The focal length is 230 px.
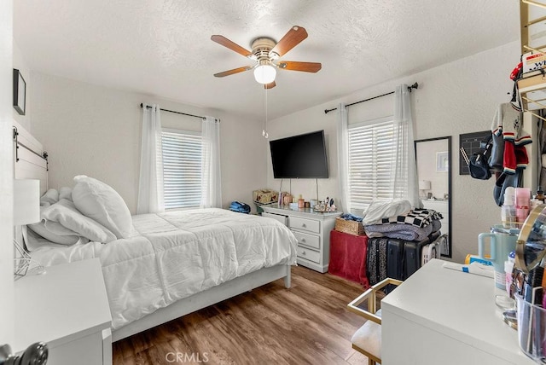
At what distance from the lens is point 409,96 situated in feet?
9.04

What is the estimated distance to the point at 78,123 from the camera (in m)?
2.90

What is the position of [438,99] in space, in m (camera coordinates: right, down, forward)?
(1.81, -0.91, 2.54)

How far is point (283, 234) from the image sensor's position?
265 centimetres

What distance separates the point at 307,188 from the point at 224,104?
1.96 m

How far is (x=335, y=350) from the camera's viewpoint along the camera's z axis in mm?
1733

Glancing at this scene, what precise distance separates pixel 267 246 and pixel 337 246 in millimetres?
1077

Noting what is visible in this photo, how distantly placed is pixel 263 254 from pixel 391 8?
234 cm

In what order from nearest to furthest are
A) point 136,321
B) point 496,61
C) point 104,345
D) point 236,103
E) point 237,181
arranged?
point 104,345 < point 136,321 < point 496,61 < point 236,103 < point 237,181

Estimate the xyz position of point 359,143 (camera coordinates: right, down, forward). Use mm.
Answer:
(1213, -544, 3270)

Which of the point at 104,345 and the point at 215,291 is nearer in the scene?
the point at 104,345

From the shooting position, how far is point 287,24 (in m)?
1.87

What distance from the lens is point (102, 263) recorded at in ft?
5.21

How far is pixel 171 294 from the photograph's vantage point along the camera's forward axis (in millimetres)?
1856

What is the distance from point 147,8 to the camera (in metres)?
1.67

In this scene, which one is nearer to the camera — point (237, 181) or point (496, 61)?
point (496, 61)

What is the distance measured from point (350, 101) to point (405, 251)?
211cm

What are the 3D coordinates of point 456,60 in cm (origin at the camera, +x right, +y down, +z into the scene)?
(189, -126, 240)

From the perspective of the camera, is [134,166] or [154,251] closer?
[154,251]

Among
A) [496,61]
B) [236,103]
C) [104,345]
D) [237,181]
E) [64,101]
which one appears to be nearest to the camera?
[104,345]

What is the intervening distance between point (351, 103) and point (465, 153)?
1.51 m

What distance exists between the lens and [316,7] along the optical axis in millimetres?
1673

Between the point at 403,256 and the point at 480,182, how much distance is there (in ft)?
3.40
